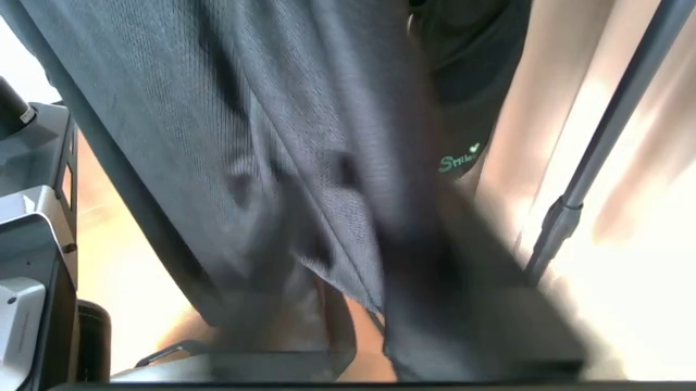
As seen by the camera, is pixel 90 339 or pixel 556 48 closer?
pixel 90 339

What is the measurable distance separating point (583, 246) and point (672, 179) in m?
0.26

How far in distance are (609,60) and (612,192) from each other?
0.26m

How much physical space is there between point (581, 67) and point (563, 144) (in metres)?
0.14

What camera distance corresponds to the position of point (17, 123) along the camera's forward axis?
0.46 meters

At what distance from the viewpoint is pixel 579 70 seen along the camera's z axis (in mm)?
546

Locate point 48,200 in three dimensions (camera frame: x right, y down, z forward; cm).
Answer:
(-33.4, 0.3, 39.0)

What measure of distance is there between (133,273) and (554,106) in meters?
1.36

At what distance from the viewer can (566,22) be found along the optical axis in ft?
1.71

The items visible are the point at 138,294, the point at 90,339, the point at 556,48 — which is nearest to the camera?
the point at 90,339

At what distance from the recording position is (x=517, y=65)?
1.924 ft

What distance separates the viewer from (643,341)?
2.389 feet

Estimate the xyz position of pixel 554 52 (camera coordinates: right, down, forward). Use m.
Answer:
(0.340, -0.236, 0.562)

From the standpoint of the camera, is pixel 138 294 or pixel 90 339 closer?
pixel 90 339

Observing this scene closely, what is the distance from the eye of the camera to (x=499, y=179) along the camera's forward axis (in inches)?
31.11

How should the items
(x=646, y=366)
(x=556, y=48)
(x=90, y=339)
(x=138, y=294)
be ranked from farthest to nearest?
(x=138, y=294) > (x=646, y=366) > (x=556, y=48) > (x=90, y=339)

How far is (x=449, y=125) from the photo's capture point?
617 mm

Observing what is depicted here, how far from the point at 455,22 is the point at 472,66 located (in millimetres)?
84

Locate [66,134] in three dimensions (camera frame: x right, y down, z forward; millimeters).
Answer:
(-386, -88, 481)

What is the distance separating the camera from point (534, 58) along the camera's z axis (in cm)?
58.8

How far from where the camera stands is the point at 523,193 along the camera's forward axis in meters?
0.78

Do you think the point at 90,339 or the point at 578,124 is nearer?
the point at 90,339

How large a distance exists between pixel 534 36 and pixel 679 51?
188 mm
